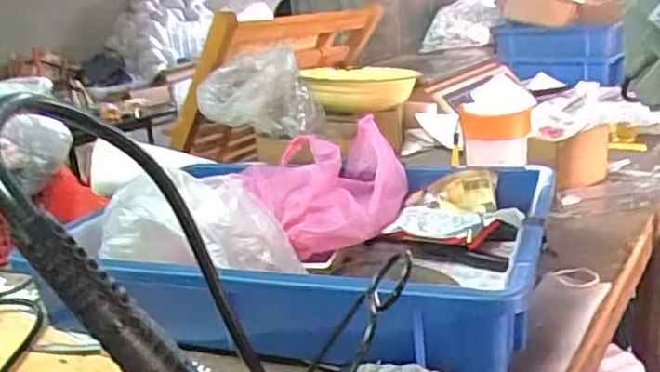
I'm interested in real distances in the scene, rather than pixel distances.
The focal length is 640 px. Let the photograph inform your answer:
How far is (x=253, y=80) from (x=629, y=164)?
51.9cm

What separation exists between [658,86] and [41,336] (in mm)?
593

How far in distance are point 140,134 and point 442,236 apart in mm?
1872

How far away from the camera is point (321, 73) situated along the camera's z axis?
3.305ft

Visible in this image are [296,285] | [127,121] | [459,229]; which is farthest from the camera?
[127,121]

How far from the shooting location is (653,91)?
59.4cm

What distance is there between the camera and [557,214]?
0.71m

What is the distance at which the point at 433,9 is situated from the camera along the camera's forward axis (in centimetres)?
155.1

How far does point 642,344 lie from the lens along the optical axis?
0.82 meters

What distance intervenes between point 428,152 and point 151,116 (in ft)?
4.80

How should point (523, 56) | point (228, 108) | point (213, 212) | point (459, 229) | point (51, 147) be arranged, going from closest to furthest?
point (213, 212)
point (459, 229)
point (228, 108)
point (51, 147)
point (523, 56)

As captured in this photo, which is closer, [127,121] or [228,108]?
[228,108]

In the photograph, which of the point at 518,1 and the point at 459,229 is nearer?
the point at 459,229

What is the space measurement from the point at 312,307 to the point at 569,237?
34.0 centimetres

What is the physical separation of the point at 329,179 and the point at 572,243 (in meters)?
0.25

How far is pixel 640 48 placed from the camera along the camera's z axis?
59.9cm

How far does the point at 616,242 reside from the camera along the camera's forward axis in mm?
648

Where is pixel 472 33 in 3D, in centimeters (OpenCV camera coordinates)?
(33.4, -35.8, 151.0)

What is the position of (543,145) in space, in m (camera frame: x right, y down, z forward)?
(0.251, -0.048, 0.759)

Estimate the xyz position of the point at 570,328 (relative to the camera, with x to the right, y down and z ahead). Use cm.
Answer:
(18.1, 10.8, 48.6)

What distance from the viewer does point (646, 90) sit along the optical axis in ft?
1.96

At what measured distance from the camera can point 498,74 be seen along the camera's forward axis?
4.216ft

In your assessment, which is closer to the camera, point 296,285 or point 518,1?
point 296,285
